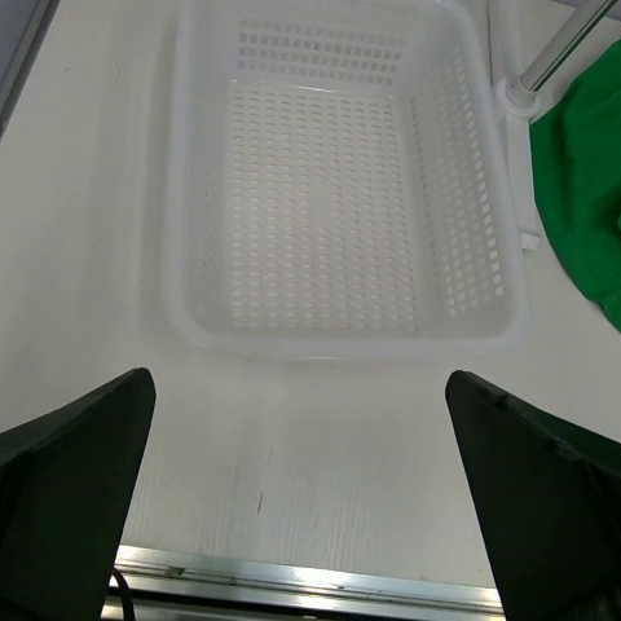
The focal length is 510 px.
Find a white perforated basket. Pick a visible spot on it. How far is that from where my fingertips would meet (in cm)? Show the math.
Where the fingertips would meet: pixel (304, 380), depth ≈ 14.9 cm
White perforated basket: pixel (342, 339), depth ≈ 34.3 cm
Forward = object depth - fingertip depth = 34.3 - 14.9 = 19.4 cm
Right of the fingertips ≈ 2.3 cm
Down from the fingertips ≈ -0.3 cm
Distance = sqrt(forward^2 + right^2 + down^2) = sqrt(19.4^2 + 2.3^2 + (-0.3)^2) = 19.5 cm
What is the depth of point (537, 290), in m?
0.51
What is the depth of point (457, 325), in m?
0.43
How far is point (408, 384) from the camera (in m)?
0.45
